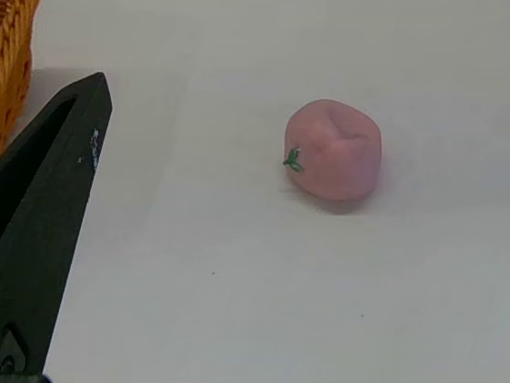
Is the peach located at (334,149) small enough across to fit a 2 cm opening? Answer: No
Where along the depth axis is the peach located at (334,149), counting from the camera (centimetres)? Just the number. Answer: 30.7
